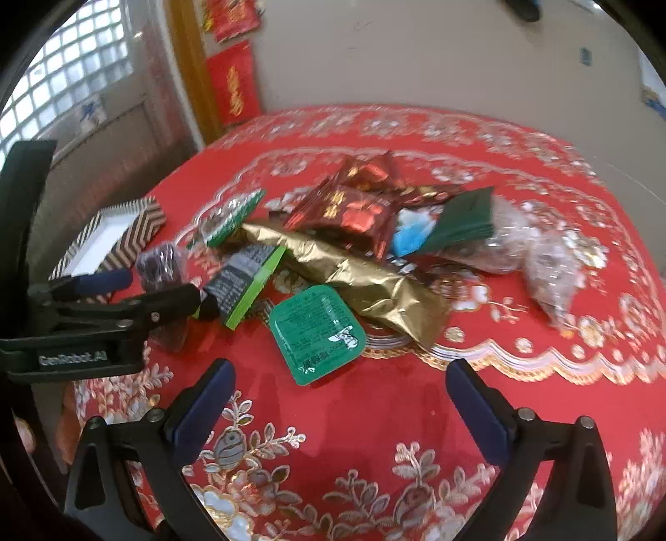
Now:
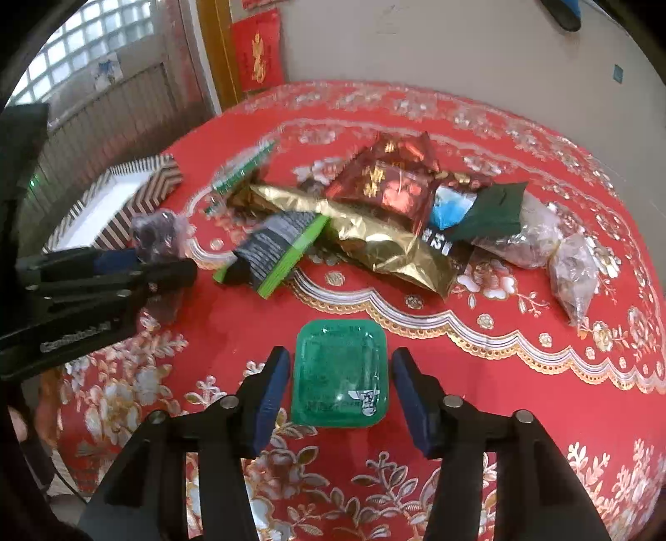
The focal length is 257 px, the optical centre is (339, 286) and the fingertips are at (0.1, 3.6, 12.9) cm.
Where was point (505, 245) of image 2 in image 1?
[471, 253]
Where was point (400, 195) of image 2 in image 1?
[360, 215]
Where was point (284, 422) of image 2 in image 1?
[258, 443]
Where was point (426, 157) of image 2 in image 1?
[390, 176]
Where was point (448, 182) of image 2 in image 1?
[413, 198]
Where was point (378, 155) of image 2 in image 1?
[342, 180]
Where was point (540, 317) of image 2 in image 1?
[517, 322]
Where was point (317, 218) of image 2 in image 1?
[275, 250]
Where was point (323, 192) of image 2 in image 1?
[286, 221]
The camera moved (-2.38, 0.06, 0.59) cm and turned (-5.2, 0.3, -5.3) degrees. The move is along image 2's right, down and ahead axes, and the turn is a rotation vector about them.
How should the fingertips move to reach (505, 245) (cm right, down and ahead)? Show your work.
In image 1: (471, 253)
Lens distortion: too large to triangulate
Depth by eye ≈ 14.4 cm
Right of the camera ≈ 11.1 cm
Down from the camera ≈ -2.8 cm
Offset = (right, down, depth) - fingertips = (11.1, -2.8, 14.4) - (0.1, 3.6, 12.9) = (11.0, -6.4, 1.5) cm
Between the fingers? no
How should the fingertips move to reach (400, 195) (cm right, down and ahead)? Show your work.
In image 1: (360, 215)
Lens distortion: too large to triangulate
Depth by eye ≈ 15.2 cm
Right of the camera ≈ 3.8 cm
Down from the camera ≈ -5.7 cm
Offset = (right, down, depth) - fingertips = (3.8, -5.7, 15.2) - (0.1, 3.6, 12.9) = (3.7, -9.3, 2.3) cm
Between the fingers? no
